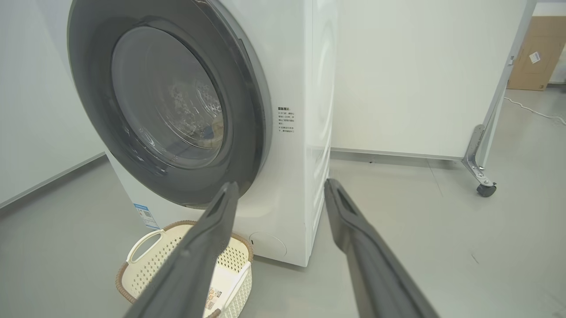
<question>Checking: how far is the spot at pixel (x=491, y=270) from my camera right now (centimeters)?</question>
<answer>Around 57.2 centimeters.</answer>
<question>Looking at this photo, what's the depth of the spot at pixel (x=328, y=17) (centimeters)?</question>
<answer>It's 46.4 centimeters away.</answer>
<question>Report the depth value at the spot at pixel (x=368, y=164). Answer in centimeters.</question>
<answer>Maybe 108.8 centimeters.</answer>
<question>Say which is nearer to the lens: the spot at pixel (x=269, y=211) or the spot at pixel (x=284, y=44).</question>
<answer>Going with the spot at pixel (x=284, y=44).</answer>
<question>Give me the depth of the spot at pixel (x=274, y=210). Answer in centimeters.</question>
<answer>It's about 51.6 centimeters away.</answer>
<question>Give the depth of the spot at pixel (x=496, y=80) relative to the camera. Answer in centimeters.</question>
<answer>80.7 centimeters, roughly.</answer>
